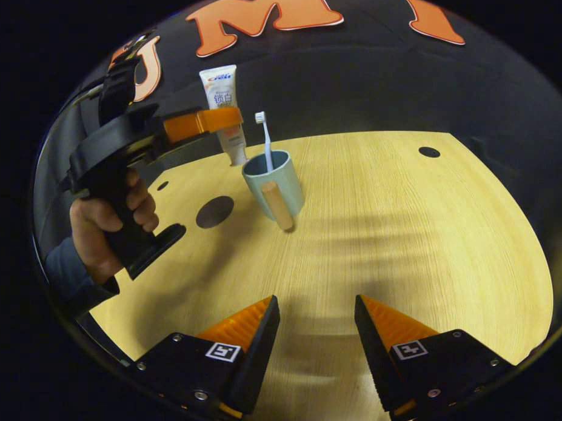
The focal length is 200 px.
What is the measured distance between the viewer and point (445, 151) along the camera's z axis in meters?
0.31

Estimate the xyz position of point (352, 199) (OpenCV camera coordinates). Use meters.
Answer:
(0.115, -0.021, 0.301)

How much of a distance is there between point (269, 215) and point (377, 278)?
0.20 meters

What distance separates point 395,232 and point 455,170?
23.7 cm

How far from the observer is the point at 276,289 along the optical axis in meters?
0.23

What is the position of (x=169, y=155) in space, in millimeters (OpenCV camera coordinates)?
(-432, -233, 627)

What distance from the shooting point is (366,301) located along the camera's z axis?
0.12 meters

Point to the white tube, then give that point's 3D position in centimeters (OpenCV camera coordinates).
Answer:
(220, 88), at (-7.5, -15.4, 17.2)

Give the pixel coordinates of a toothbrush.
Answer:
(265, 140)

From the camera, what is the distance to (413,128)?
39.1 cm

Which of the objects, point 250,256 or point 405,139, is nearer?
point 250,256

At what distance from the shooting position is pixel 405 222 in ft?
0.78

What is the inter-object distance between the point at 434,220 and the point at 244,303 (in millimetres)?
305

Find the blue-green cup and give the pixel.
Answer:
(283, 183)

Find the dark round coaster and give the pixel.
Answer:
(214,211)

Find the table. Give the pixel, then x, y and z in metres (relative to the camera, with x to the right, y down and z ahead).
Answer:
[408, 237], at (0.172, 0.041, 0.222)

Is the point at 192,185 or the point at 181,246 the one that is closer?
the point at 181,246

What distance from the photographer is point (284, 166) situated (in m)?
0.25

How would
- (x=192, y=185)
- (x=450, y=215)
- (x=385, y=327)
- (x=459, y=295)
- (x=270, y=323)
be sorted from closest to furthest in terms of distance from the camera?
(x=385, y=327) < (x=270, y=323) < (x=459, y=295) < (x=450, y=215) < (x=192, y=185)

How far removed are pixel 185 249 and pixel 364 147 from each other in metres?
0.46

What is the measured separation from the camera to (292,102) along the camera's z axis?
1.365 ft

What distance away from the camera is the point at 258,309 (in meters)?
0.12
